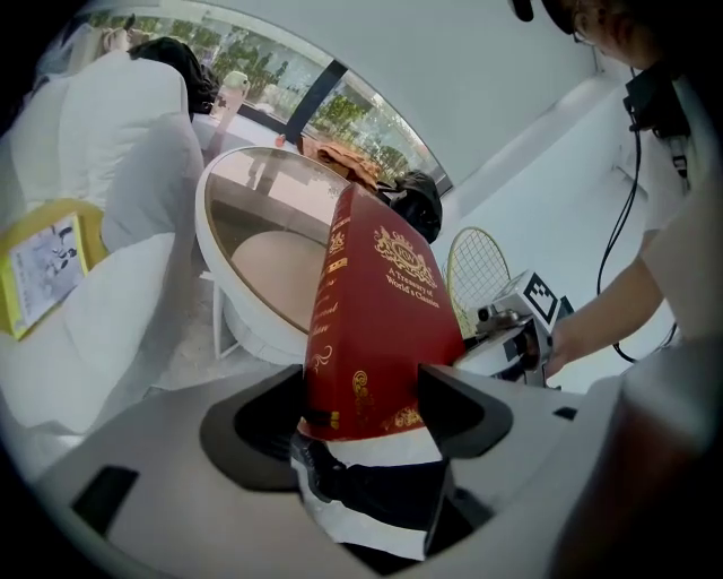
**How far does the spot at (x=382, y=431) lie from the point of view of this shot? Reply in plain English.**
Roughly 7.8 cm.

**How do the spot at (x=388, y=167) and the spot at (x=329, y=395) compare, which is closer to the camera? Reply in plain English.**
The spot at (x=329, y=395), it seems.

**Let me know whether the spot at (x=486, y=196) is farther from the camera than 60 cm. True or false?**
True

